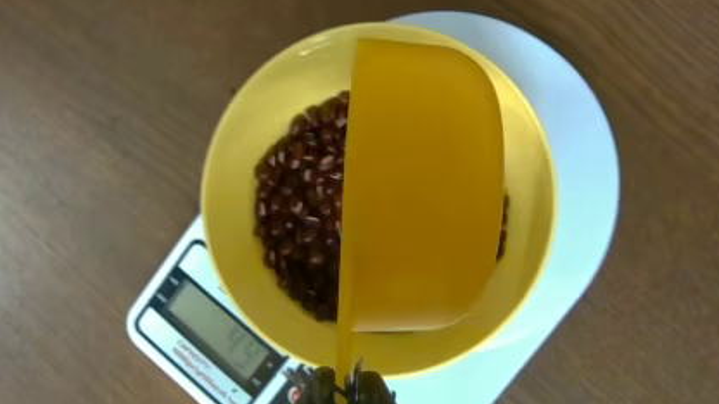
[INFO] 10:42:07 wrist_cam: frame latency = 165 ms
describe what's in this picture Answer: A top-down view of a yellow bowl of dark reddish-brown beans on a white digital scale, with a yellow-orange scoop over it and a brown wooden surface below.
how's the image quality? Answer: A bit soft and low-res, with adequate lighting
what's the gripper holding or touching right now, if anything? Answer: It appears to be holding a yellow-orange scoop by its handle.
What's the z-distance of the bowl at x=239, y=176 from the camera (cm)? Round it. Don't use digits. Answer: Twenty-one centimetres
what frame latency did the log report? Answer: The log reported a frame latency of 165 ms.
